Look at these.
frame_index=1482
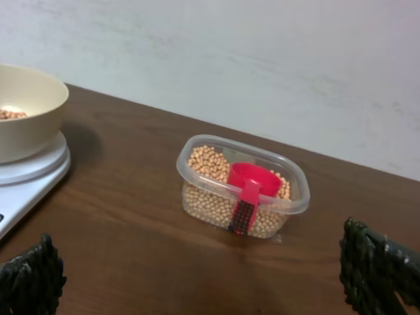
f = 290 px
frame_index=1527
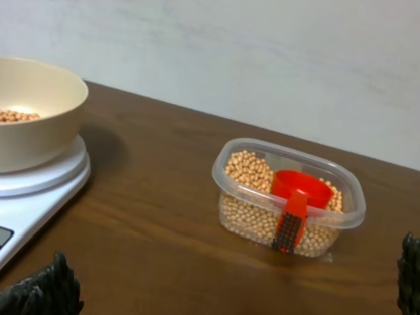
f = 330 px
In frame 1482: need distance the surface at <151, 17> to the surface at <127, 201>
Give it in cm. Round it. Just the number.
36
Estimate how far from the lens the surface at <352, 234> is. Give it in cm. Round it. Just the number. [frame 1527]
39
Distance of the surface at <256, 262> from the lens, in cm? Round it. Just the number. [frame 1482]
32
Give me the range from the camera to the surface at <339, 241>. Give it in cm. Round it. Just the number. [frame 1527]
37
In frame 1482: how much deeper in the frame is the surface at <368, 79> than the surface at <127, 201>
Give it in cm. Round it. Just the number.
19
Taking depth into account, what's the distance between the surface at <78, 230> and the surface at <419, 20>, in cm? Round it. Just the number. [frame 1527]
54
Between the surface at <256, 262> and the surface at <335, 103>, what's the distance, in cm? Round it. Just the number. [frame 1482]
38
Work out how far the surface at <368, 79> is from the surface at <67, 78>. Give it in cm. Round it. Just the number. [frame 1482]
61
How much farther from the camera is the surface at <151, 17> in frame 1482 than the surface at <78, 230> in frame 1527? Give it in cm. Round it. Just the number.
20
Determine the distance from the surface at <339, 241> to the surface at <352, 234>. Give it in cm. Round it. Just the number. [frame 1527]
3
